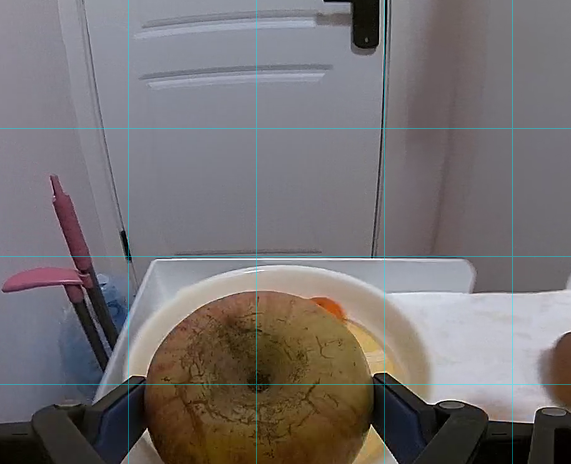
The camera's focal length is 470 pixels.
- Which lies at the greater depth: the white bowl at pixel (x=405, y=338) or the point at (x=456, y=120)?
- The point at (x=456, y=120).
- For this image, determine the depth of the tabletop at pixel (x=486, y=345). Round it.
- 0.34 m.
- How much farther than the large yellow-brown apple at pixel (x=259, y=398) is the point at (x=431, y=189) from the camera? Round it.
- 1.18 m.
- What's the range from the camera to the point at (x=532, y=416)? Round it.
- 0.28 m.
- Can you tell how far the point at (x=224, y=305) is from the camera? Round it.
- 0.14 m.
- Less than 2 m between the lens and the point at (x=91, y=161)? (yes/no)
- Yes.
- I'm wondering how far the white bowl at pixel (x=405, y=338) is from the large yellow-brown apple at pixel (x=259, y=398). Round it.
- 0.22 m.
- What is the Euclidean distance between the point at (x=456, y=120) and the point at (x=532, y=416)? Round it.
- 1.01 m.
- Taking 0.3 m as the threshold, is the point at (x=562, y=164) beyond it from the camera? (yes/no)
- Yes.
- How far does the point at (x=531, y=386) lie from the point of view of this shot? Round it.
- 0.30 m.
